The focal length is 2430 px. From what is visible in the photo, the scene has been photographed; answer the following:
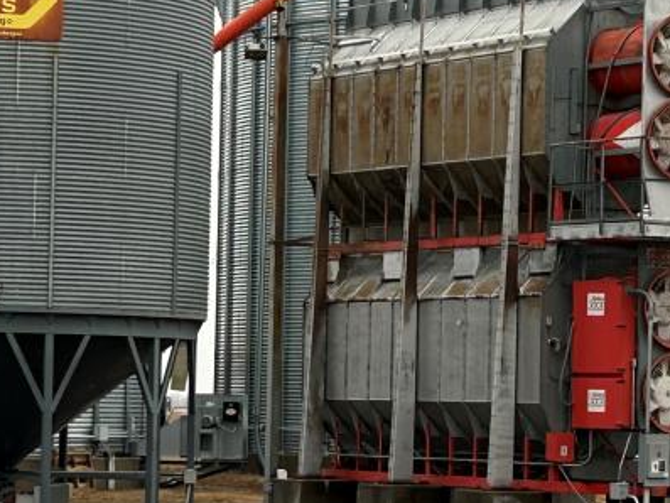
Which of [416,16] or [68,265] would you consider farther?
[416,16]

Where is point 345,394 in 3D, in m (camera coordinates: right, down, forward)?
(0.21, 2.98, 50.89)

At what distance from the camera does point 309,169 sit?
5240cm

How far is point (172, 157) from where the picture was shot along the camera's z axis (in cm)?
4455

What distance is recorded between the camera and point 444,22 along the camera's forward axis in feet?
164

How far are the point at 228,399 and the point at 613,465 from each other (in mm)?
7153

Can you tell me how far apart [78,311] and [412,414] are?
8419 millimetres

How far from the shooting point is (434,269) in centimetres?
4882

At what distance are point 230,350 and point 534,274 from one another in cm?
2479

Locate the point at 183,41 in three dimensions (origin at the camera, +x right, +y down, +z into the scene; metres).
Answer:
(-2.79, -3.85, 44.72)

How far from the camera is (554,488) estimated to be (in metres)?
45.0

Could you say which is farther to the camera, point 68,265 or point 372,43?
point 372,43

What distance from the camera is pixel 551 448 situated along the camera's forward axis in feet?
147

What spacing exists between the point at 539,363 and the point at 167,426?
7.44m

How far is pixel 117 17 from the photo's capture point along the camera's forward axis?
43.5 m

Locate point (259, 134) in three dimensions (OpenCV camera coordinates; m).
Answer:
(-2.13, -3.28, 68.24)

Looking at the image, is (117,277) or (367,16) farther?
(367,16)

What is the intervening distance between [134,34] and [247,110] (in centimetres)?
2620

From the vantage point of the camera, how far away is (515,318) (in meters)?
45.6

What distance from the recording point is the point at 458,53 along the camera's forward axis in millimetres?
47816

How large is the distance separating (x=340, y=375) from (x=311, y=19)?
18433 millimetres
